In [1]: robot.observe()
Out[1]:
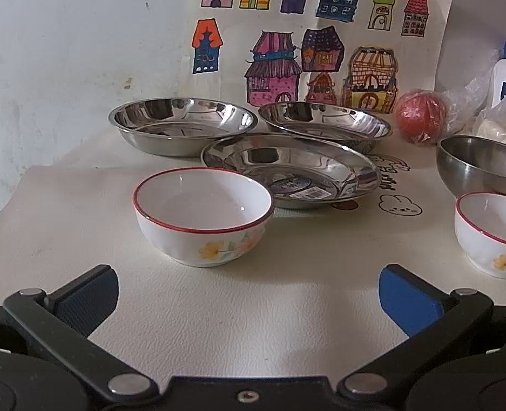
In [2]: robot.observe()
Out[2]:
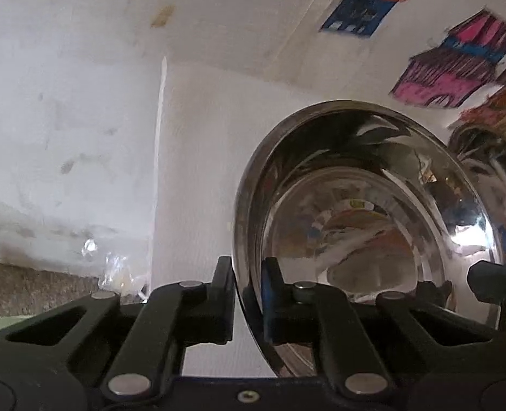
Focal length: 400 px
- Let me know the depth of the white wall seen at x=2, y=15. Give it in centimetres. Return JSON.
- {"estimate_cm": 21.0}
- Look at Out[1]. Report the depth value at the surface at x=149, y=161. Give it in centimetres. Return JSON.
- {"estimate_cm": 37.9}
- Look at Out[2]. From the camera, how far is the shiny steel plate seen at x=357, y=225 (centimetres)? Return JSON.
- {"estimate_cm": 20.0}
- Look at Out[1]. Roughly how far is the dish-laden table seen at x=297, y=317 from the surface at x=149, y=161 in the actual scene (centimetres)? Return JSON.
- {"estimate_cm": 23.6}
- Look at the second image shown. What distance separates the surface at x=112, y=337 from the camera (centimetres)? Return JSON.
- {"estimate_cm": 8.4}
